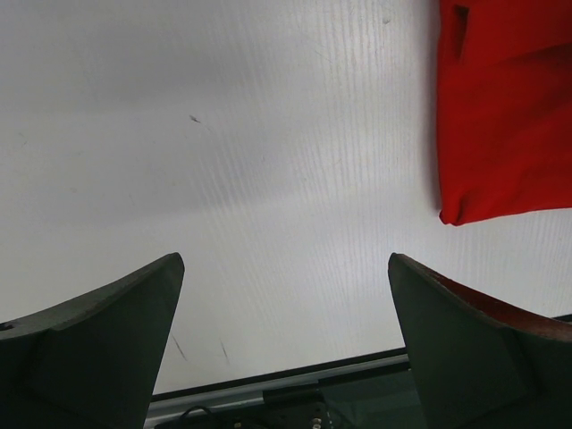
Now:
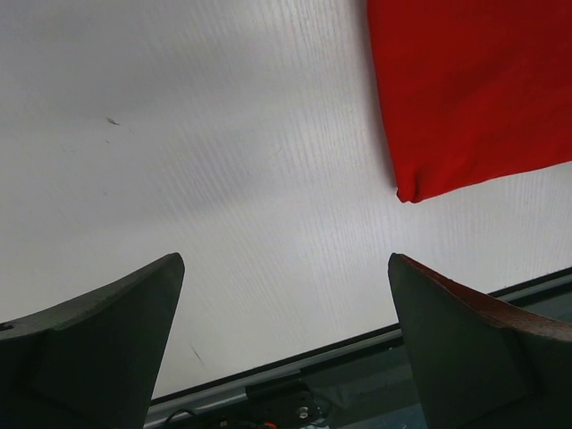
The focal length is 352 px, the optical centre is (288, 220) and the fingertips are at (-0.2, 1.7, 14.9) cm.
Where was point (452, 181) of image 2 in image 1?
[495, 209]
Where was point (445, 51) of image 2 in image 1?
[504, 88]
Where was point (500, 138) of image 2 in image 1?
[546, 174]
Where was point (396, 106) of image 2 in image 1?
[452, 133]
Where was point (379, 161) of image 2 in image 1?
[427, 183]
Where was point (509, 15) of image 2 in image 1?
[568, 62]
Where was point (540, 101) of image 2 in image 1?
out of view
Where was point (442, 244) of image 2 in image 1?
[475, 271]
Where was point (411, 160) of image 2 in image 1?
[459, 183]
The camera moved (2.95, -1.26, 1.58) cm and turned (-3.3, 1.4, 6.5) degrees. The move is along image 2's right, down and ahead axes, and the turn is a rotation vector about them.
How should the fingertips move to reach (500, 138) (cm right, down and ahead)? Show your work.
Match in image 1: (546, 174)
Lens distortion: small
Corrected for the turn = (546, 174) rotated by (3.3, -1.4, -6.5) degrees = (528, 126)
Shift in x = 528 - 500 = 28 px
Pixels from centre = 528 - 288 = 240 px
Depth = (focal length · move right - pixels from centre · move ahead) / shift = (352 · 2.95 - 240 · 1.58) / 28 = (1038.4 - 379.2) / 28 = 659.2 / 28 = 23.5 cm
Right of the camera ≈ 14.3 cm
Down from the camera ≈ -5.5 cm
Offset = (right, down, depth) - fingertips = (14.3, -5.5, 23.5) - (-0.2, 1.7, 14.9) = (14.5, -7.2, 8.6) cm
Between the fingers? no
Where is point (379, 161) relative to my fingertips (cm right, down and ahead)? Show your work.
Match in image 1: (427, 183)
Lens distortion: small
Corrected for the turn = (427, 183) rotated by (3.3, -1.4, -6.5) degrees = (412, 148)
Shift in x = 412 - 379 = 33 px
Pixels from centre = 412 - 288 = 124 px
Depth = (focal length · move right - pixels from centre · move ahead) / shift = (352 · 2.95 - 124 · 1.58) / 33 = (1038.4 - 195.92) / 33 = 842.48 / 33 = 25.5 cm
Right of the camera = (x - centre x) · depth / focal length = (379 - 288) · 25.5 / 352 = 6.6 cm
Down from the camera = (y - centre y) · depth / focal length = (161 - 220) · 25.5 / 352 = -4.3 cm
Offset = (right, down, depth) - fingertips = (6.6, -4.3, 25.5) - (-0.2, 1.7, 14.9) = (6.8, -6.0, 10.6) cm
Between the fingers? no
